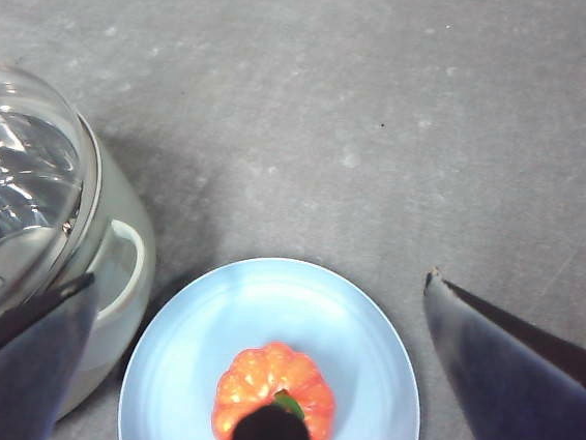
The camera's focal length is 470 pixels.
Operator: Of the left or right border of the picture, which does the lid at (4, 149) sit away from?
Robot: Right
Operator: Swinging the camera right or left: which one points it more away from the lid at (4, 149)?
Robot: Right
